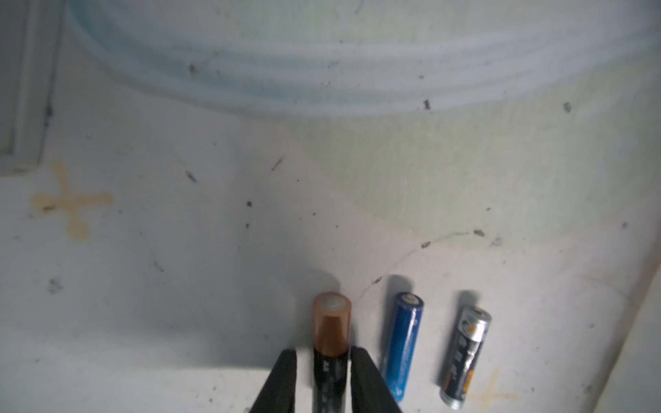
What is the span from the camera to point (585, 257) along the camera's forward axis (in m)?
0.094

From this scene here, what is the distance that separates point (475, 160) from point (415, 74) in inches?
1.36

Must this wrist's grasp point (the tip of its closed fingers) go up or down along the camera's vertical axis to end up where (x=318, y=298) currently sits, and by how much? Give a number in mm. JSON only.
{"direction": "up", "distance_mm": 22}

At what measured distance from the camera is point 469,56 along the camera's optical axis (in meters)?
0.072

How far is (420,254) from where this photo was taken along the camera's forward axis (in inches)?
3.49

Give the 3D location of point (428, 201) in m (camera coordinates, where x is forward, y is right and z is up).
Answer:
(0.083, 0.038, 0.005)

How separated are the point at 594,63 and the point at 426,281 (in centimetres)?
8.7

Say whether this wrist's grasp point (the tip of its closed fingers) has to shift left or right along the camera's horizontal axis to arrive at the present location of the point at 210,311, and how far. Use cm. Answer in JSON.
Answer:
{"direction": "left", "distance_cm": 4.3}

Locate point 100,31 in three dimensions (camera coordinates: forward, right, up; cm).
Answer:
(6.3, -6.1, 4.8)

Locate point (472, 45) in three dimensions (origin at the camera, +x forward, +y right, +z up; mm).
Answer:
(71, 46, 50)

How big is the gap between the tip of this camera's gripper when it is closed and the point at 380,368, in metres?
0.027

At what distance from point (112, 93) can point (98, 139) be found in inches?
0.54

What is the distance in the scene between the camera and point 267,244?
0.271 ft

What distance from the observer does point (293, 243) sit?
0.273 feet

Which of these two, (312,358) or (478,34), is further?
(312,358)

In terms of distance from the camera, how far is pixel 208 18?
65 mm

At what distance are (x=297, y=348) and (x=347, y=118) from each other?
85mm

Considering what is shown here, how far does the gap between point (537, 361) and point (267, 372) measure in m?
0.124

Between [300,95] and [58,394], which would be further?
[58,394]

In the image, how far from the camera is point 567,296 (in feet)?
0.324

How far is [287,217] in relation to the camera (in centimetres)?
8.1

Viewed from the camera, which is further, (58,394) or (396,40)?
(58,394)

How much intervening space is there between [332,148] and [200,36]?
0.047 m

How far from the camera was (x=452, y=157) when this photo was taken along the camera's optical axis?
80mm

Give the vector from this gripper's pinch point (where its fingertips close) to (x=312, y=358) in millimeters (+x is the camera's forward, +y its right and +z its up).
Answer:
(2, -5, -5)
